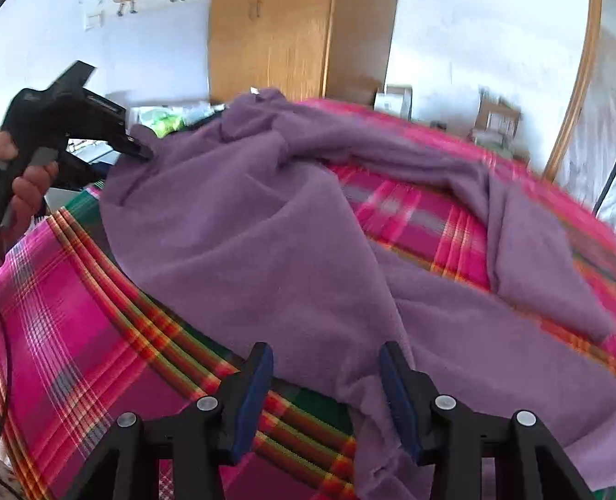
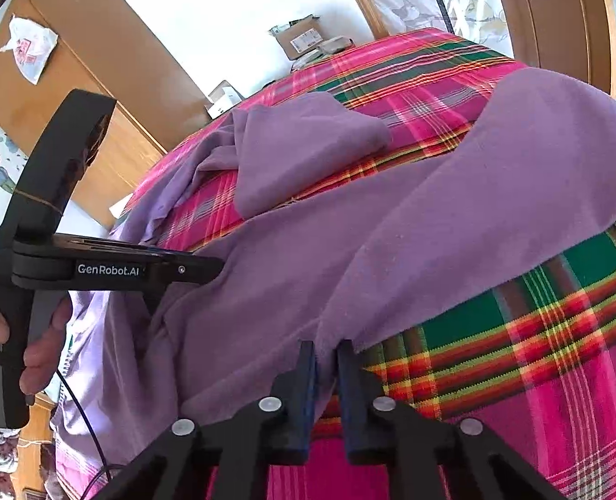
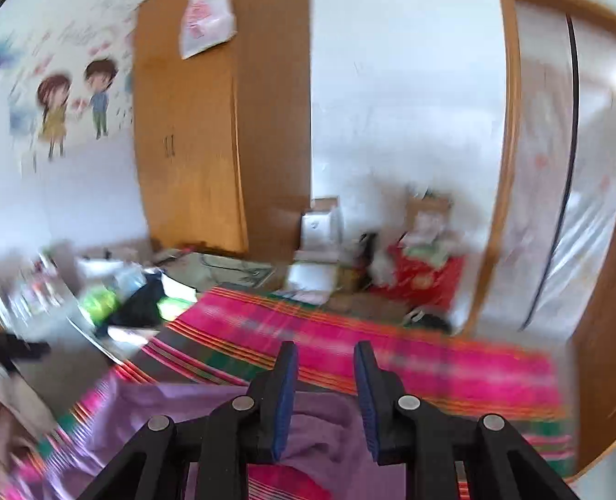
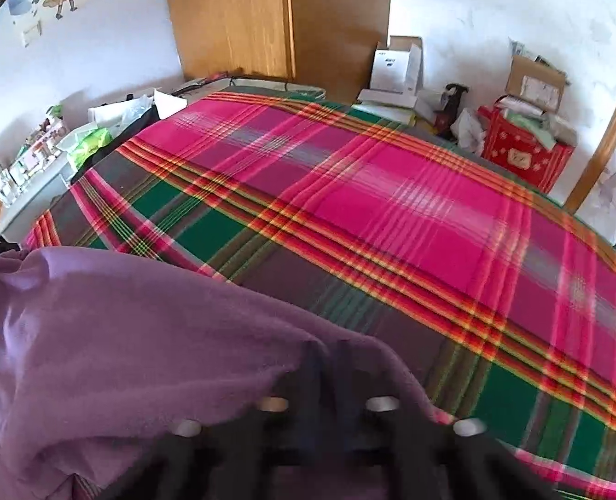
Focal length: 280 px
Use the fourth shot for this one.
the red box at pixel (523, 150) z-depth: 63.1cm
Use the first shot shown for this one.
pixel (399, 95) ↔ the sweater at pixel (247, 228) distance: 140.9cm
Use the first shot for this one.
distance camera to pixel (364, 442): 10.2cm
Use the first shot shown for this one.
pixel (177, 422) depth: 6.3cm
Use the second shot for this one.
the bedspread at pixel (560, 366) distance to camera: 7.0cm
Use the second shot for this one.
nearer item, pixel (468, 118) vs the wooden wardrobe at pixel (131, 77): pixel (468, 118)
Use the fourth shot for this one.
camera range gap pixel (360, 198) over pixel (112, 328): 6.2cm
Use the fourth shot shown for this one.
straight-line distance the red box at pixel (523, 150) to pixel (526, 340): 81.6cm
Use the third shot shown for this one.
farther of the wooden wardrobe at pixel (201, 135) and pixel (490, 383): the wooden wardrobe at pixel (201, 135)
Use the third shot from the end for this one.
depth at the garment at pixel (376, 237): 12.9cm
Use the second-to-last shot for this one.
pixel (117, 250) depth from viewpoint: 131.3cm
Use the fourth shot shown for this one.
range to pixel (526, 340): 12.0cm
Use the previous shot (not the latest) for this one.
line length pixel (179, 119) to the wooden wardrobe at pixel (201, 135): 17.5cm
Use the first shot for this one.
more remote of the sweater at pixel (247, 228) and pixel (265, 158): pixel (265, 158)
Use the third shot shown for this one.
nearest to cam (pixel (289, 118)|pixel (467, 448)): pixel (467, 448)
